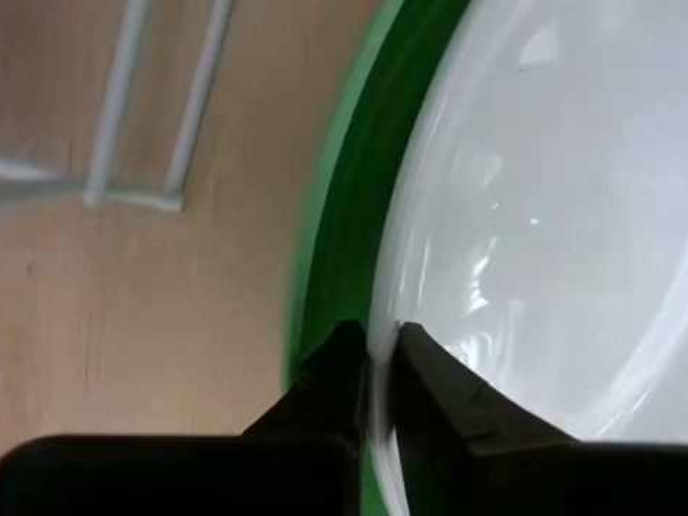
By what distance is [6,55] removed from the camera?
0.123 m

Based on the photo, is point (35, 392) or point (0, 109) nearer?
point (0, 109)

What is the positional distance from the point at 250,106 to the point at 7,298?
98mm

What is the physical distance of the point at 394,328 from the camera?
96mm

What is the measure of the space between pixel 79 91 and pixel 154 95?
21mm

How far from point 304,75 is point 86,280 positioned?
0.096m

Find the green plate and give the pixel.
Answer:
[334, 215]

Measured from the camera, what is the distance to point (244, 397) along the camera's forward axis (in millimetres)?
173

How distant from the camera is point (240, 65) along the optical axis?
14.2 centimetres

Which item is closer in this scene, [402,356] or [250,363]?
[402,356]

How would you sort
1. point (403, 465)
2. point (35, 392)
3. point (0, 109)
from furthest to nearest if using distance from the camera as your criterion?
point (35, 392) > point (0, 109) > point (403, 465)

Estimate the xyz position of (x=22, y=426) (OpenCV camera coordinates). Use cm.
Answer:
(-11.0, 5.8, 15.1)

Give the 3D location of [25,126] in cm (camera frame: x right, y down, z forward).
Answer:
(-9.3, -3.8, 12.9)

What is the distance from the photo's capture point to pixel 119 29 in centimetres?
13.0

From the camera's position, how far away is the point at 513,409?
0.216ft

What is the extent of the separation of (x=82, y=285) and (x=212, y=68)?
0.264 ft

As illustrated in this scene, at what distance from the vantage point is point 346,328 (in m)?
0.099

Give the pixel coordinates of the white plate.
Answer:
[571,215]

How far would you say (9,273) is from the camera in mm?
137
